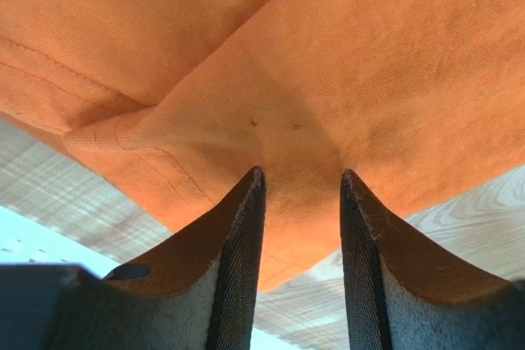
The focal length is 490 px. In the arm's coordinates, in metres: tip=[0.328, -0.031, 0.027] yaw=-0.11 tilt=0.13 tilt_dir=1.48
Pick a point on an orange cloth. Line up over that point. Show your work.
Orange cloth: pixel (395, 10)
Spot straight below the gripper: (302, 166)
Error right in the image ≈ 0.023 m
Error up in the image ≈ 0.054 m
Image right, in the arm's axes = (cos(yaw), sin(yaw)) = (cos(-0.11), sin(-0.11)) = (0.994, -0.110)
Image up, in the arm's axes = (-sin(yaw), cos(yaw)) = (0.110, 0.994)
Move = error right × image right + error up × image up = 0.023 × (0.994, -0.110) + 0.054 × (0.110, 0.994) = (0.029, 0.051) m
Target = tip + move = (0.328, -0.031) + (0.029, 0.051) = (0.357, 0.020) m
Distance to move = √(0.029² + 0.051²) = 0.059 m
Already lined up (within 0.02 m)? 0.059 ≥ 0.02, so no
